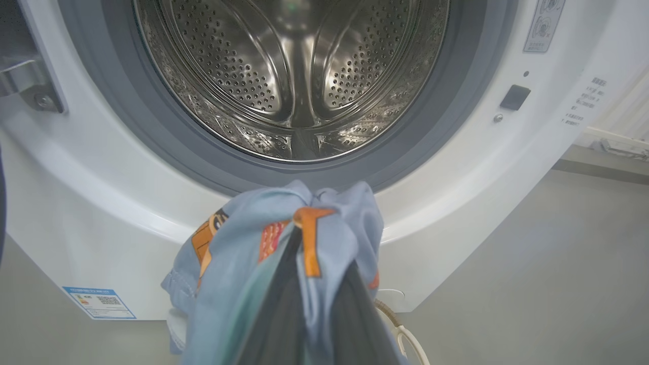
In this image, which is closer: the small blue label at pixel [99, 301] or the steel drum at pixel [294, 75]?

The small blue label

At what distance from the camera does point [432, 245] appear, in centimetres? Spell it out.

Thirty-five centimetres

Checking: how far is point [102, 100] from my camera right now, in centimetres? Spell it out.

Eighteen centimetres

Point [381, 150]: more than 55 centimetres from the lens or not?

No

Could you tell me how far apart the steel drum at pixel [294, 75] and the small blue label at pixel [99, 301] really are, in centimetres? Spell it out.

Forty-seven centimetres

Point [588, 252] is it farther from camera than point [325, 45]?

Yes

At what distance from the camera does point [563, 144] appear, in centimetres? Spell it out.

Twenty-five centimetres

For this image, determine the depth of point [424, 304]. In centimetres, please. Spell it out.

Fifty-three centimetres

